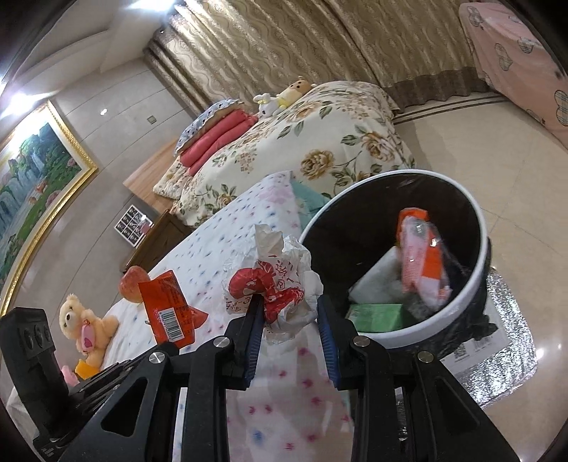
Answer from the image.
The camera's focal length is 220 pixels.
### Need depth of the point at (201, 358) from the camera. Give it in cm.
Roughly 6.6 centimetres.

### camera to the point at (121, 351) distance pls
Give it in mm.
340 millimetres from the camera.

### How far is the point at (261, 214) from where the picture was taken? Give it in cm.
Around 31.7 centimetres.

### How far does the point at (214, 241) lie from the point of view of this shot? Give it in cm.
The point at (214, 241) sits about 36.9 centimetres away.

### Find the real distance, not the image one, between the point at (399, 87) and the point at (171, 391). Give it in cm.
Close to 204.2 centimetres.

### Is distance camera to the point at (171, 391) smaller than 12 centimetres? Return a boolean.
true

